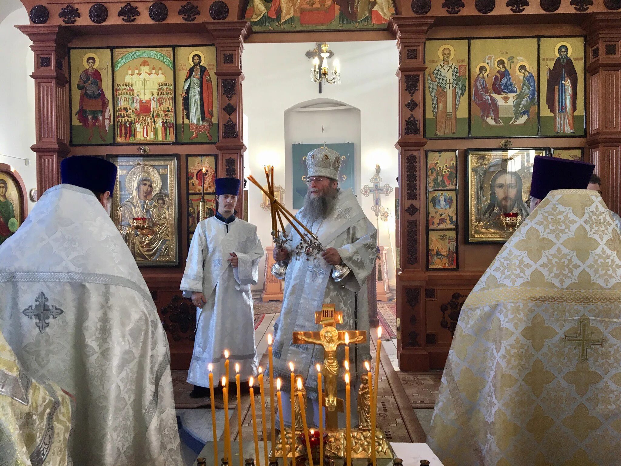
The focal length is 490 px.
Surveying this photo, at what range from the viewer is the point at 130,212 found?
624 centimetres

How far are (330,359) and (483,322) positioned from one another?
2.83 ft

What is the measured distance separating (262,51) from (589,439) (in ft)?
41.2

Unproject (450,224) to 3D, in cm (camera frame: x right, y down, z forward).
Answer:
(176, -10, 615)

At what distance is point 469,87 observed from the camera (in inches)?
241

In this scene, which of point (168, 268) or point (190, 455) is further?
point (168, 268)

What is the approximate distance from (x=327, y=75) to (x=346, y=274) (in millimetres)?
10213

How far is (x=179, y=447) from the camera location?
241cm

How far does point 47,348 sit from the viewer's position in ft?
7.22

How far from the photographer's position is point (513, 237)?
246 cm

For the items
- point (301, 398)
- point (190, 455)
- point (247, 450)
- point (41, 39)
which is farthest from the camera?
point (41, 39)

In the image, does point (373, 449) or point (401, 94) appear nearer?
point (373, 449)

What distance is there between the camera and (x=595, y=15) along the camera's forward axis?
5699 mm

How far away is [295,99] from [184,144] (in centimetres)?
774

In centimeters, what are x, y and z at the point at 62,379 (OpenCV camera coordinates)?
(-112, 66, 221)

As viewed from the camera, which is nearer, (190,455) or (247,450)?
(247,450)

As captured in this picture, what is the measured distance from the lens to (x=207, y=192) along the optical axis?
20.5 feet

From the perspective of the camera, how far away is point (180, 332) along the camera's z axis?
6191 mm

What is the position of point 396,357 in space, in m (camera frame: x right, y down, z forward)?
(1.18, 1.71, 6.70)

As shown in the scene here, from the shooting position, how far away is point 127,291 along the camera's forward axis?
2.28 m

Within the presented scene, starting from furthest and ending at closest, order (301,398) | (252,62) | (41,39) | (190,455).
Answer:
(252,62) > (41,39) > (190,455) > (301,398)

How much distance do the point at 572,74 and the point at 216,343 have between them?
5.33 m

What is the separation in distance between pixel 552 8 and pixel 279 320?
16.0ft
